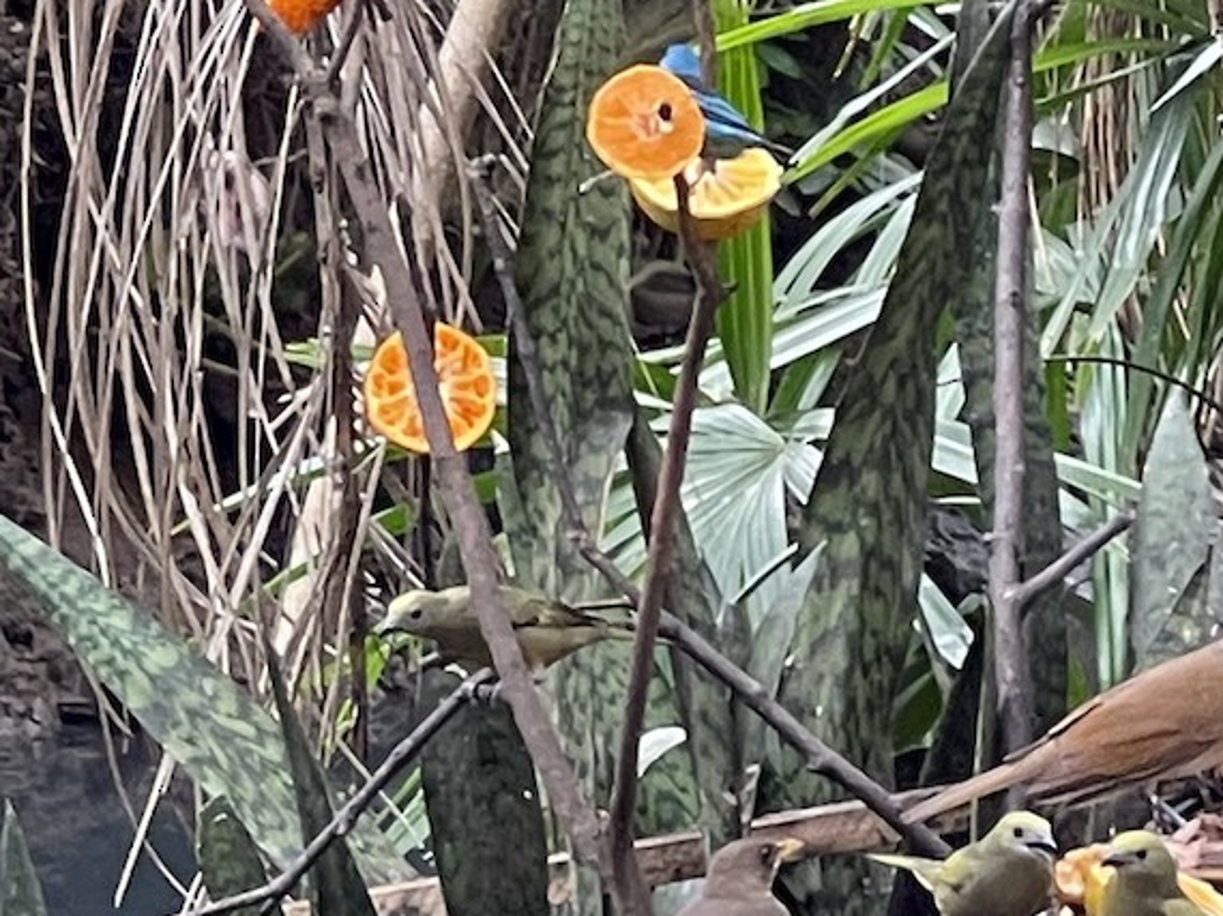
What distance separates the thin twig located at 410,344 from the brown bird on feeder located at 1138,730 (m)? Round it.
0.4 m
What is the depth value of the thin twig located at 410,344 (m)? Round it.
2.3 m
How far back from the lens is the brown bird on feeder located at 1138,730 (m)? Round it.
2.5 m
